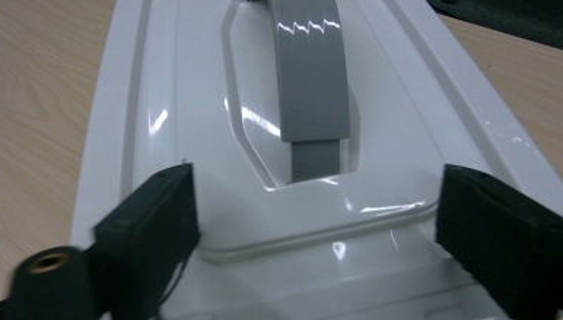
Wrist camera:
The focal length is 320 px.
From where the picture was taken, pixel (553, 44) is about 120.7 cm away.
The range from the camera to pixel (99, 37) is 39.3 cm.
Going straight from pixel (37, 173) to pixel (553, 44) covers 165.0 cm.
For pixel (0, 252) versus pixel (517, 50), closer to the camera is pixel (0, 252).
